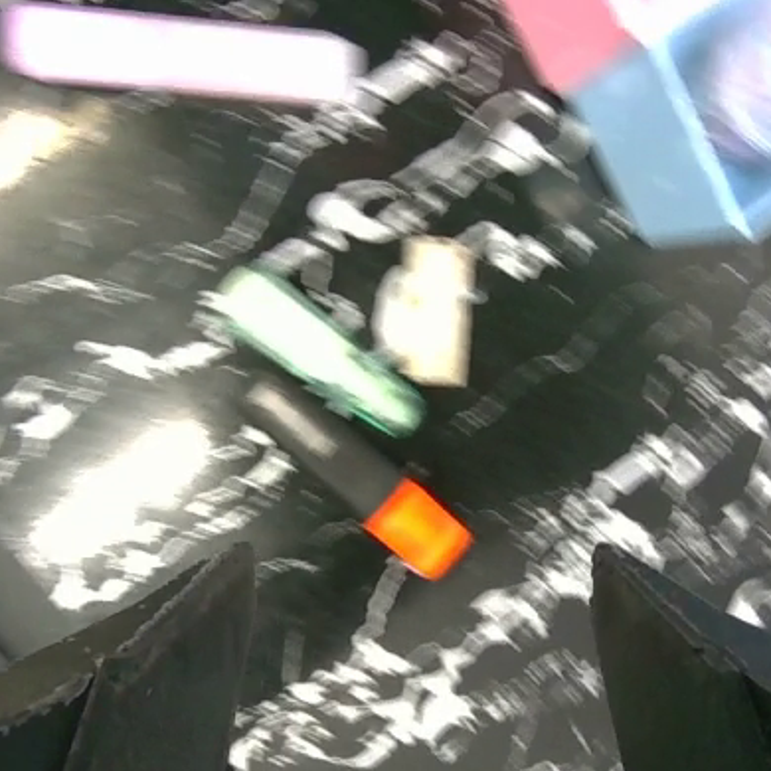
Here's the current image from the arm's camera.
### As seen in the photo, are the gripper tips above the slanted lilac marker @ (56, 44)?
No.

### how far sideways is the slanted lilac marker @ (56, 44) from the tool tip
Measured left/right from the fingertips, the slanted lilac marker sits 0.126 m to the left.

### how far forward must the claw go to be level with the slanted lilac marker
In the gripper's forward direction, the gap from the tips to the slanted lilac marker measures 0.201 m.

